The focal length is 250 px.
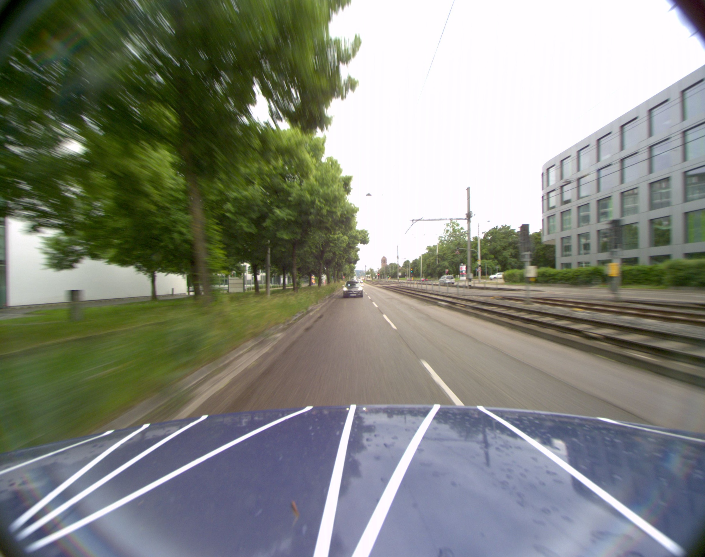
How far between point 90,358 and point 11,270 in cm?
3231

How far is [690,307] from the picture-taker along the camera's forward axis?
33.7ft

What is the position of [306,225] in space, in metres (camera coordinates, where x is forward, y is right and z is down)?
(18.50, -3.55, -4.16)

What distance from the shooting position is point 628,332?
6.08 m

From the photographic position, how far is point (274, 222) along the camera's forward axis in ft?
44.6

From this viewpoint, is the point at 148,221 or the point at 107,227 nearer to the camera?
the point at 148,221

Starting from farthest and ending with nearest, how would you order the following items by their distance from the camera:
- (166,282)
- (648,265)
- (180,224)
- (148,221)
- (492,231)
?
(492,231)
(166,282)
(648,265)
(180,224)
(148,221)

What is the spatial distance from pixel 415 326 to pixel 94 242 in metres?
16.6

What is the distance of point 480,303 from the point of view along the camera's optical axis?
521 inches

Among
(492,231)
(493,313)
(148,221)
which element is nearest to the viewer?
(493,313)

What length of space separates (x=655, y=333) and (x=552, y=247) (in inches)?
3049

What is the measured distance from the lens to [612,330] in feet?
21.2

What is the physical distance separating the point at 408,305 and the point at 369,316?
4371 millimetres

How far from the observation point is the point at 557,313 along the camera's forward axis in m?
9.29

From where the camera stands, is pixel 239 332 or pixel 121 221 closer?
pixel 239 332

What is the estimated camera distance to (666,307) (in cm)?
1005

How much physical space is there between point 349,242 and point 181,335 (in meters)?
20.1

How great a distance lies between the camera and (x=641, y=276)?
66.5 feet

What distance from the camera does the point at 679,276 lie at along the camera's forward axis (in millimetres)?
16614

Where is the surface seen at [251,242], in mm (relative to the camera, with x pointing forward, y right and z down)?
(19140, -7908, -2986)

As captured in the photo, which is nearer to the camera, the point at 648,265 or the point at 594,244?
the point at 648,265

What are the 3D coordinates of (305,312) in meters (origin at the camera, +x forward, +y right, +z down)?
(11.45, -2.24, 1.42)

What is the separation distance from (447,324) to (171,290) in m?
45.5
